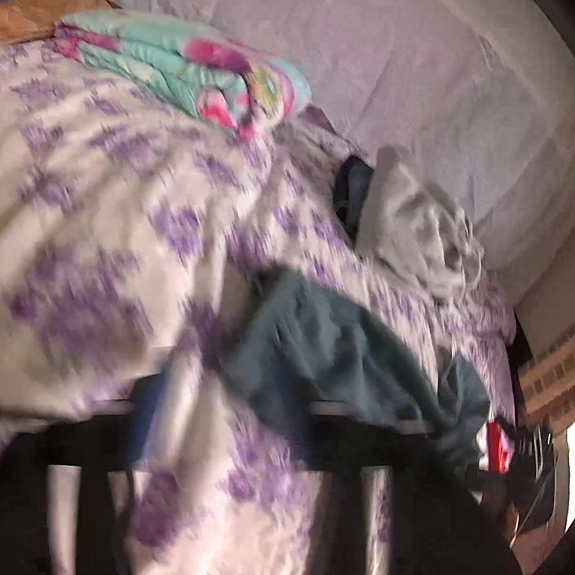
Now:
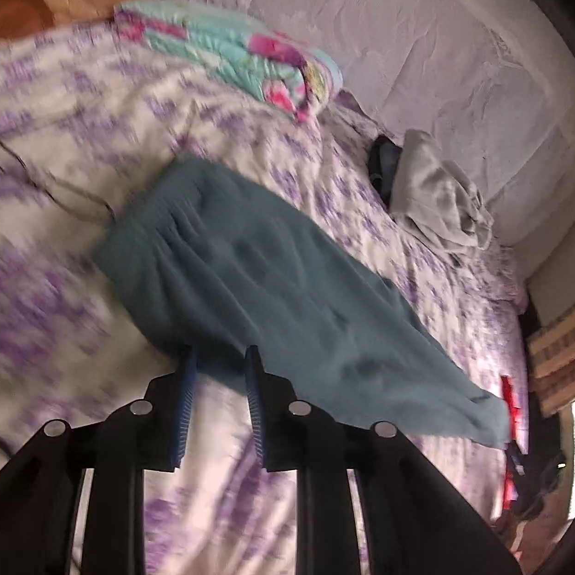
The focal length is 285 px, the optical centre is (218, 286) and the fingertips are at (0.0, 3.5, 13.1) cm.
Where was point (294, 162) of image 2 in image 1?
[208, 194]
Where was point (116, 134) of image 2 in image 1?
out of view
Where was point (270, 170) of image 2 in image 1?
[153, 211]
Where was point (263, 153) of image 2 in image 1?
[151, 187]
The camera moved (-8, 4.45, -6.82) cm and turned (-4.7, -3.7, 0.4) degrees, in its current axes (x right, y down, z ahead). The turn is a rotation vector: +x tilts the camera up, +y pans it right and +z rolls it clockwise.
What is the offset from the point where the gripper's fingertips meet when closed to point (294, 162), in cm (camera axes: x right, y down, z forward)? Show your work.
In image 1: (208, 194)
Lens distortion: too large to triangulate
Estimated depth ≈ 29.2 cm
Right of the camera ≈ 8.6 cm
Down from the camera ≈ -14.0 cm
From the fingertips = (right, down, depth) - fingertips = (8.6, -14.0, 29.2) - (0.0, 3.5, 13.1) = (8.6, -17.5, 16.1) cm
Would closing now pinch that exact spot? no
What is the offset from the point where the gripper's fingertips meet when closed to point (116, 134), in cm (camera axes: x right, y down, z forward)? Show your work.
In image 1: out of view, so can't triangulate
Estimated depth ≈ 19.6 cm
Right of the camera ≈ -8.3 cm
Down from the camera ≈ -12.2 cm
From the fingertips = (right, down, depth) - fingertips = (-8.3, -12.2, 19.6) - (0.0, 3.5, 13.1) = (-8.3, -15.7, 6.5) cm
Would closing now pinch that exact spot? no
